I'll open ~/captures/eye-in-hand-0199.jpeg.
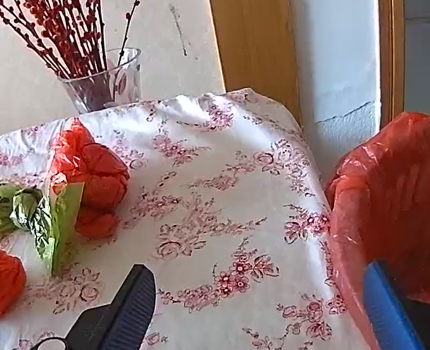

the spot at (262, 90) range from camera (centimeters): 84.5
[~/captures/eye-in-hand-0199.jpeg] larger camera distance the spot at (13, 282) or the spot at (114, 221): spot at (114, 221)
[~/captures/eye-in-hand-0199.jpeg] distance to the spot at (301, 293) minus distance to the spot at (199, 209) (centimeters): -8.0
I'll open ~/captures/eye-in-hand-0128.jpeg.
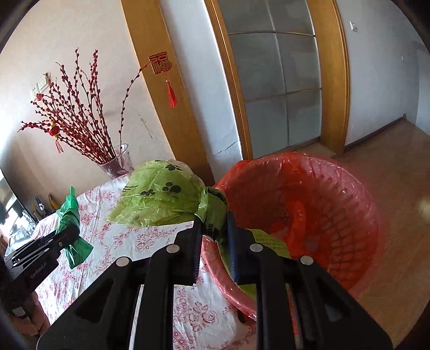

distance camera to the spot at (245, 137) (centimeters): 87.2
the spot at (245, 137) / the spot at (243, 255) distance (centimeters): 84.8
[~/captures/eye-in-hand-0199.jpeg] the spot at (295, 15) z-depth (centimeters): 76.5
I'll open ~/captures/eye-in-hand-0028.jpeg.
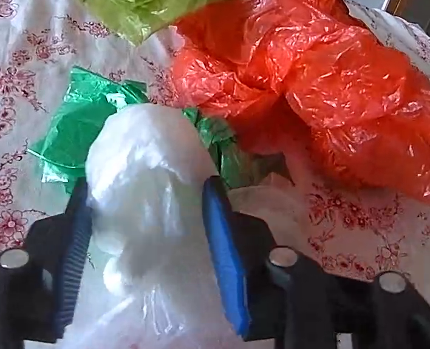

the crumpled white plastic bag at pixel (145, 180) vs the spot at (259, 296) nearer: spot at (259, 296)
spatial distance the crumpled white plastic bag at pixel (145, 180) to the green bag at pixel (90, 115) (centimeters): 6.3
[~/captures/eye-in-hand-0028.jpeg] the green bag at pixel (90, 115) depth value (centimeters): 15.5
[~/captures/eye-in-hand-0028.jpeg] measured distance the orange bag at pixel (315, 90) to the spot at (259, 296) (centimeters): 9.5
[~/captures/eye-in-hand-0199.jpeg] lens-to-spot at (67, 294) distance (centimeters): 23.5
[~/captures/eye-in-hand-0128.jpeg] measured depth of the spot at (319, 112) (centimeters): 125.2
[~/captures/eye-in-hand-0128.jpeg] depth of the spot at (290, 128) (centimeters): 129.2
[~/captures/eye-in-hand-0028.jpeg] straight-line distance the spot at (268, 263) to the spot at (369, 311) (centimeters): 2.7
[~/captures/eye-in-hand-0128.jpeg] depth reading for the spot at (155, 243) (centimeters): 23.1
